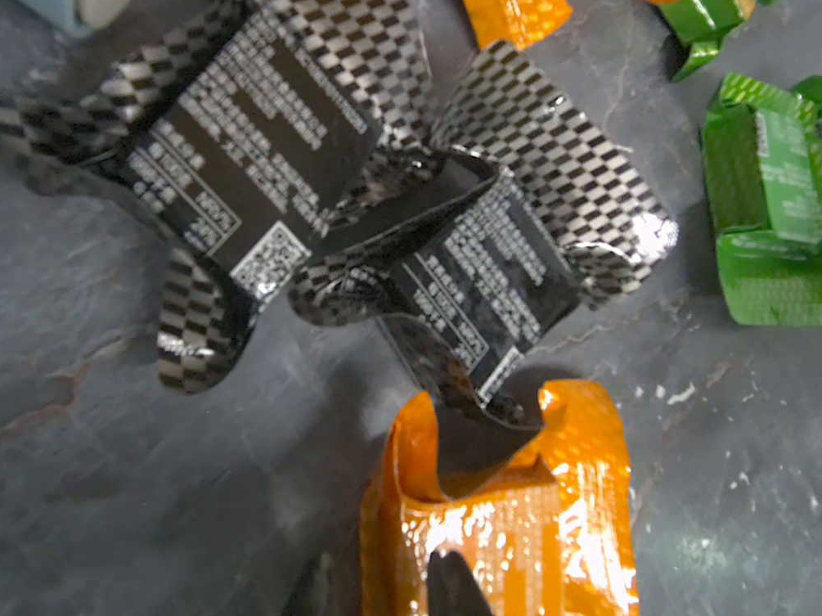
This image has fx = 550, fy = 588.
Adding atmospheric haze in post, where far objects fade toward gray, which of the orange cookie packet at (537, 530) or the green packet at (793, 159) would fade more toward gray?
[A] the green packet [B] the orange cookie packet
Answer: [A]
From the camera's view, a person staring at the green packet at (793, 159) hears 'look at the orange cookie packet at (537, 530)'. Which way do they turn, right or left?
[A] left [B] right
Answer: [A]
Shifting my gaze from the orange cookie packet at (537, 530) to the green packet at (793, 159) in this shot, do my eyes move left or right?
[A] right [B] left
Answer: [A]
Which fits the blank to make this false, farther from or closer to: 'the orange cookie packet at (537, 530) is ___ the camera than the green packet at (793, 159)'?
[A] farther from [B] closer to
Answer: [A]
If the photo is rotated 90 degrees clockwise, which ends up farther left: the green packet at (793, 159) or the orange cookie packet at (537, 530)?
[A] the orange cookie packet [B] the green packet
Answer: [A]
